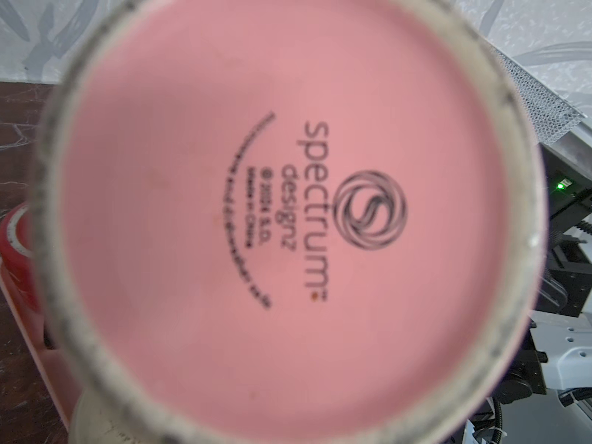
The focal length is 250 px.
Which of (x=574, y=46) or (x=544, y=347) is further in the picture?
(x=574, y=46)

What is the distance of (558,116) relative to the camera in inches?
17.45

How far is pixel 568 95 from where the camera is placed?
450mm

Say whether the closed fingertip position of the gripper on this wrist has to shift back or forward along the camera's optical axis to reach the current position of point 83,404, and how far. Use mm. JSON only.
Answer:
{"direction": "forward", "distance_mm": 83}

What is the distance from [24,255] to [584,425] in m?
0.956

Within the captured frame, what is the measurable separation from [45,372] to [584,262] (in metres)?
0.515

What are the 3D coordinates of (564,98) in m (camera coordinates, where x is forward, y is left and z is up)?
(0.454, -0.513, 0.221)

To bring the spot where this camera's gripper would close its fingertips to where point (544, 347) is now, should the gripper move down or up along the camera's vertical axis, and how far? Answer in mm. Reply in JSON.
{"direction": "down", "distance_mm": 93}

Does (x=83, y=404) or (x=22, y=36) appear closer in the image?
(x=83, y=404)

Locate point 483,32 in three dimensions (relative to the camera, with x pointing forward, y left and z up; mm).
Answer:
(504, -393, 372)

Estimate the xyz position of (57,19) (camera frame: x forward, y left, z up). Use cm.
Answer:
(40.2, 37.0, 29.5)

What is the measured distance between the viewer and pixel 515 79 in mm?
478

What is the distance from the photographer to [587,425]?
50.9 cm

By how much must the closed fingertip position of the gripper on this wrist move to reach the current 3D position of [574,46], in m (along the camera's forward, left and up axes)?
(0.335, -0.503, 0.349)

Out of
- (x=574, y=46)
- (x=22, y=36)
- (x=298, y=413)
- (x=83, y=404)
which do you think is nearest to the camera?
(x=298, y=413)

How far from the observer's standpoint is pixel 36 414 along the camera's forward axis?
216 millimetres

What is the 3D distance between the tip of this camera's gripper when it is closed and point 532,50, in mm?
692

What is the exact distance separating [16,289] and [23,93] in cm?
31.0

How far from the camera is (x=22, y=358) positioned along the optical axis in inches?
9.09

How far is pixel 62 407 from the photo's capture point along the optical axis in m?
0.218

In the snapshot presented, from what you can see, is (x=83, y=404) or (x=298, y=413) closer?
(x=298, y=413)

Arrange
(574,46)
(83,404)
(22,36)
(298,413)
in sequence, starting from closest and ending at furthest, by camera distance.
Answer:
(298,413), (83,404), (22,36), (574,46)

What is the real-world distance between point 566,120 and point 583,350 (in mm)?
388

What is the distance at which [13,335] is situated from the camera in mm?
237

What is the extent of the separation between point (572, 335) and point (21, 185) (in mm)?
680

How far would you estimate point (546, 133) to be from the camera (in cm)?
45.7

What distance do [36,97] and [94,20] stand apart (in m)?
0.154
